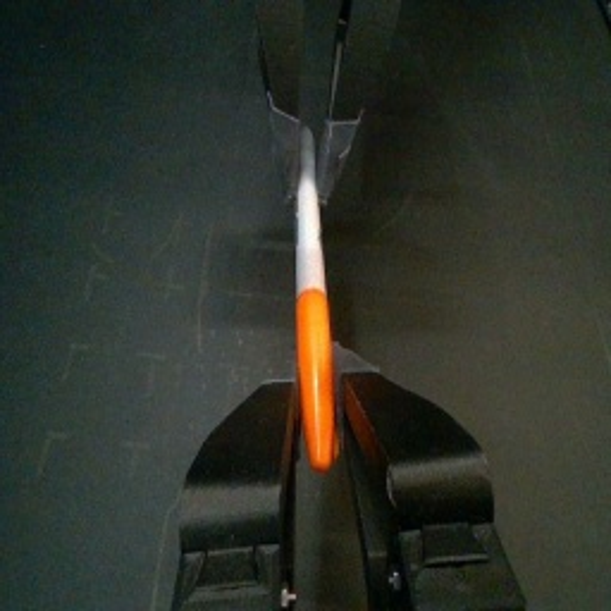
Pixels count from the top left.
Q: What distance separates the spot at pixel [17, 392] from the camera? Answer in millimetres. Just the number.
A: 191
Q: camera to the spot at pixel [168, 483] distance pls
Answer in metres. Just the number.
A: 0.181
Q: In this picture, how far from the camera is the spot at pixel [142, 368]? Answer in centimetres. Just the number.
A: 19.9
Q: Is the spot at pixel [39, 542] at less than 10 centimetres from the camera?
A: No
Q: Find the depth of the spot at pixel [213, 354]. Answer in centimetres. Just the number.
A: 20.4
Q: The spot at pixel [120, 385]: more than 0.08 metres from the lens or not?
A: Yes
